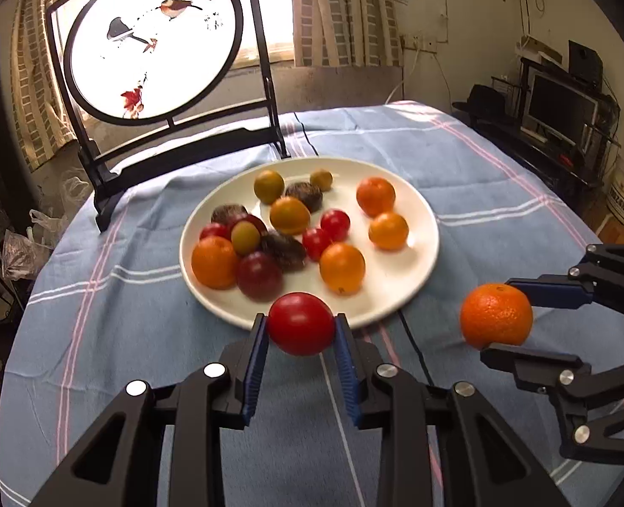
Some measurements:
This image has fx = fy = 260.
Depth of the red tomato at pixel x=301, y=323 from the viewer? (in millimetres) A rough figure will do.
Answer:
106 mm
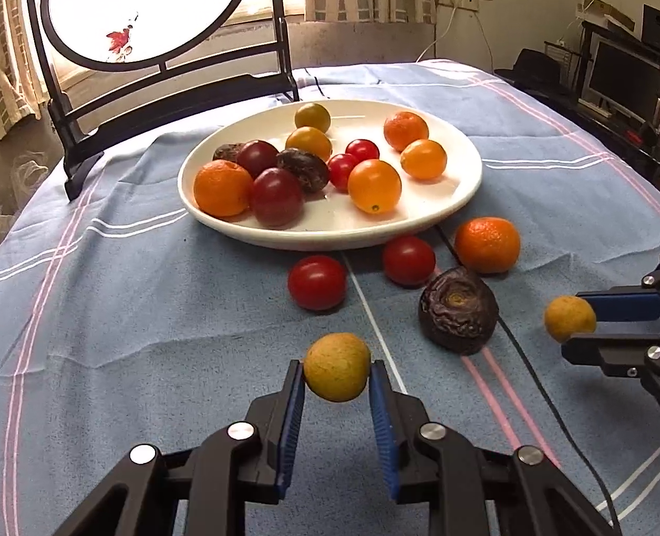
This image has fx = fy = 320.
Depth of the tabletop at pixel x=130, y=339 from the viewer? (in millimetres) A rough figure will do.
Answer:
171 mm
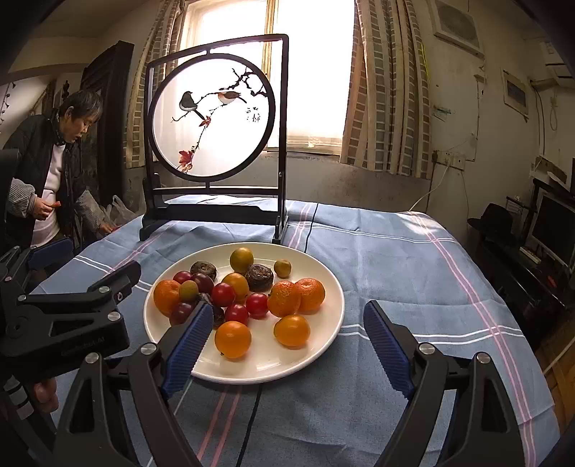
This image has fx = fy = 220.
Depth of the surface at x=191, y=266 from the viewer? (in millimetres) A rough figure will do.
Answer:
316 mm
